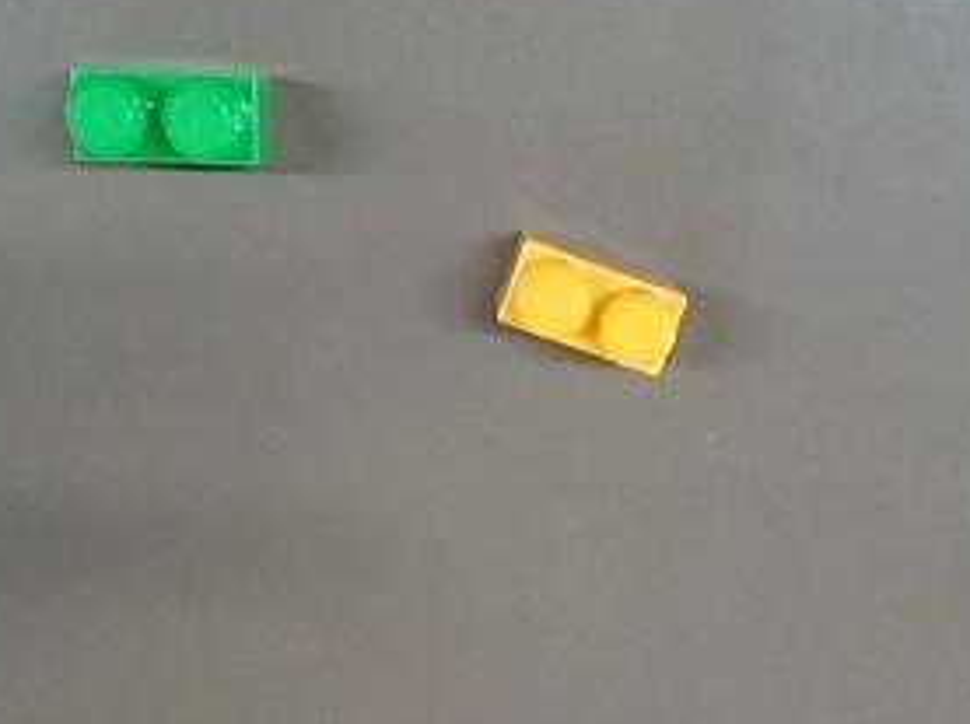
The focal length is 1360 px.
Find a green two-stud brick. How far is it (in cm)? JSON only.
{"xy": [197, 120], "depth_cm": 44.6}
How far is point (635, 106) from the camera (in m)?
0.502
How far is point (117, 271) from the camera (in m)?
0.510
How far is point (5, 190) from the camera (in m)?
0.501
